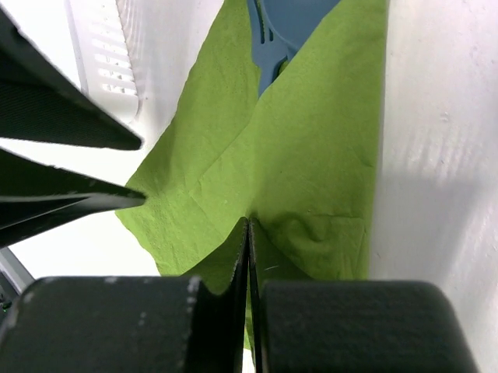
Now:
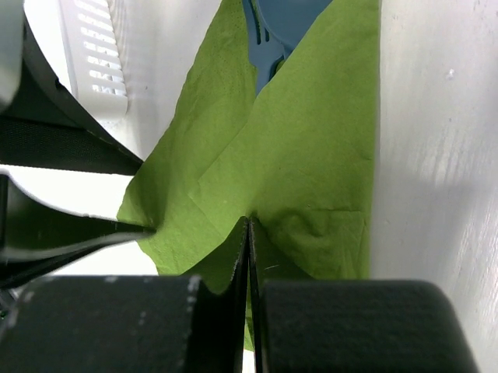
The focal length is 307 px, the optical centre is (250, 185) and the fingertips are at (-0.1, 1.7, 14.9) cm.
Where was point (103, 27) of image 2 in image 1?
[112, 25]
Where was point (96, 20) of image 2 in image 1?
[105, 19]
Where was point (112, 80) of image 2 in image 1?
[121, 79]
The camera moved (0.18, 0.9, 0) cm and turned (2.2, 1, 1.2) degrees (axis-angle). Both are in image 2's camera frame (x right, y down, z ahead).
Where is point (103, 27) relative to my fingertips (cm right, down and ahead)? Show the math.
Match in image 1: (112, 25)
Lens distortion: small
Corrected for the turn = (112, 25) rotated by (-2.2, -1, -1.2) degrees = (105, 41)
Parallax in y = 41 - 27 = 14 px
Pixels from centre = 41 - 185 = -144 px
Depth = (focal length · move down - pixels from centre · move ahead) / parallax = (307 · 0.9 - (-144) · 0) / 14 = (276.3 - 0) / 14 = 276.3 / 14 = 19.7 cm
Right of the camera ≈ -9.5 cm
Down from the camera ≈ -10.3 cm
Offset = (right, down, depth) - fingertips = (-9.5, -10.3, 19.7) - (-0.1, 1.7, 14.9) = (-9.4, -12.0, 4.8) cm
If I closed now, would that point be between the fingertips? no
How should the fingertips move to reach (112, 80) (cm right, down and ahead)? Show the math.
Match in image 1: (121, 79)
Lens distortion: small
Corrected for the turn = (121, 79) rotated by (-2.2, -1, -1.2) degrees = (114, 94)
Parallax in y = 94 - 80 = 14 px
Pixels from centre = 94 - 185 = -91 px
Depth = (focal length · move down - pixels from centre · move ahead) / parallax = (307 · 0.9 - (-91) · 0) / 14 = (276.3 - 0) / 14 = 276.3 / 14 = 19.7 cm
Right of the camera ≈ -9.0 cm
Down from the camera ≈ -6.8 cm
Offset = (right, down, depth) - fingertips = (-9.0, -6.8, 19.7) - (-0.1, 1.7, 14.9) = (-8.9, -8.5, 4.8) cm
If I closed now, would that point be between the fingertips? no
